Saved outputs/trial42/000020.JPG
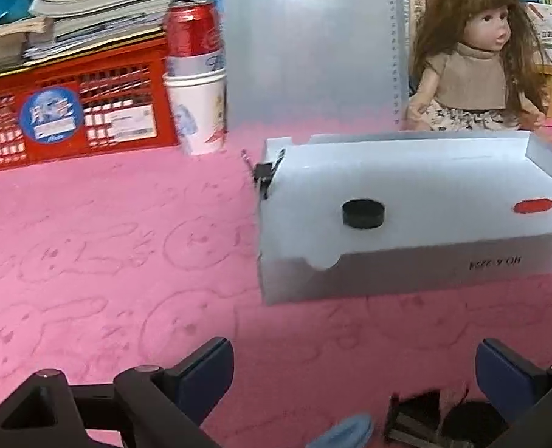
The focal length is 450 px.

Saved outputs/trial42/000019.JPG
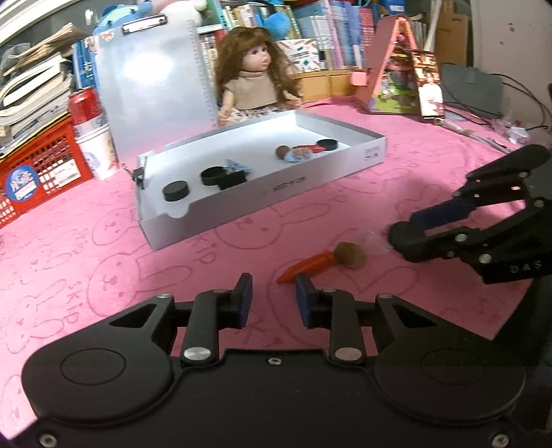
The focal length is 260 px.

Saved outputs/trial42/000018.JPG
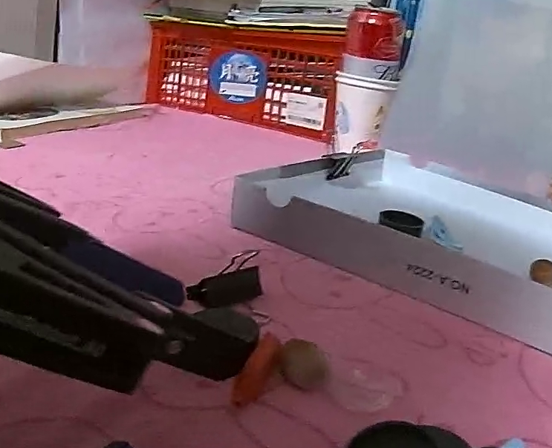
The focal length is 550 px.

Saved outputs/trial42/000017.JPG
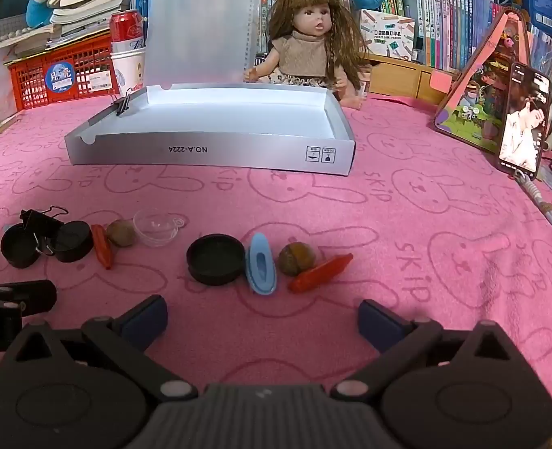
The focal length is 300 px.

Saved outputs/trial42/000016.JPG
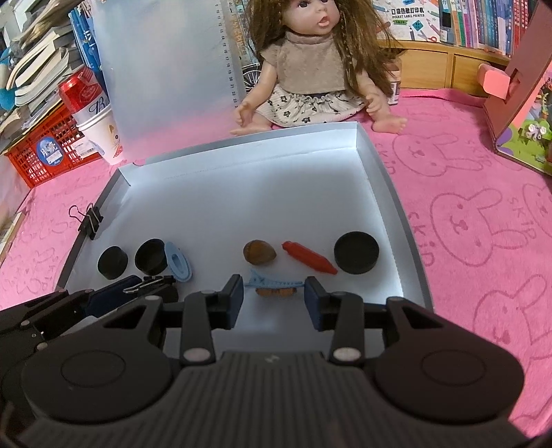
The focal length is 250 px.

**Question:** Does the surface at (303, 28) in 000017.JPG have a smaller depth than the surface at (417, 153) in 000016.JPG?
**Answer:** no

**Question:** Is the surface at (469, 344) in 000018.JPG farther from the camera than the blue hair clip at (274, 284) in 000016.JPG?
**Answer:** yes

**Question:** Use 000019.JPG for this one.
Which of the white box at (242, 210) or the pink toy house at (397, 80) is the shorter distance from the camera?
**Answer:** the white box

